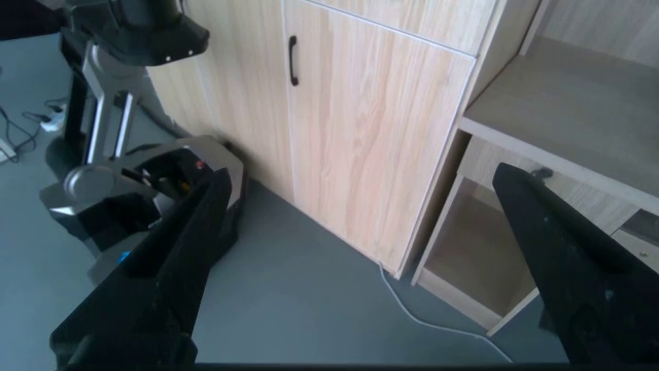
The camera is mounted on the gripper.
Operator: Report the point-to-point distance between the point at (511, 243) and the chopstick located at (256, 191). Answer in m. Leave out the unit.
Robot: Can't see any chopstick
Operator: Find any cabinet doors. Give the pixel, then the depth in m.
Robot: (360, 113), 0.781 m
Operator: Between the point at (72, 153) and the point at (303, 287), which is nearer the lens?
Robot: point at (72, 153)
